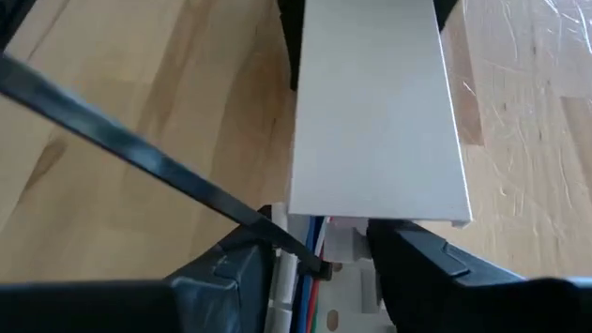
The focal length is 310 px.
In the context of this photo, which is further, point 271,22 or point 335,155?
point 271,22

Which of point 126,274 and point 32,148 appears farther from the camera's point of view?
point 32,148

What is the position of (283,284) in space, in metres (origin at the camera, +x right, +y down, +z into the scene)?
(-0.004, 0.034, 0.087)

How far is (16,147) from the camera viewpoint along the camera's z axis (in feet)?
0.484

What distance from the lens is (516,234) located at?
127 millimetres

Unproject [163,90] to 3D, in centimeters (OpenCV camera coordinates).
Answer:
(-7.0, -4.0, 16.0)

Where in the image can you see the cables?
(311, 280)

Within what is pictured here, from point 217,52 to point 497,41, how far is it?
15.7 centimetres

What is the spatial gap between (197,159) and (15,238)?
3.27 inches

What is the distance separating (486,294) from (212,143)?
125mm

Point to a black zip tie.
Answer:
[147,158]

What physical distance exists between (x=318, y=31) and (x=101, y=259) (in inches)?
4.98

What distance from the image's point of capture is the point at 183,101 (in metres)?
0.156

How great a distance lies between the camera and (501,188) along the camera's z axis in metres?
0.135

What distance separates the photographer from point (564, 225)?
0.128 meters

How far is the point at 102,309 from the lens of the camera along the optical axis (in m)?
0.033

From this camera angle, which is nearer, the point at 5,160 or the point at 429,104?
the point at 429,104

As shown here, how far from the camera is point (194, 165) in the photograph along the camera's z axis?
14.2cm

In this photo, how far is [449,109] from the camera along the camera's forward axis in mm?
94
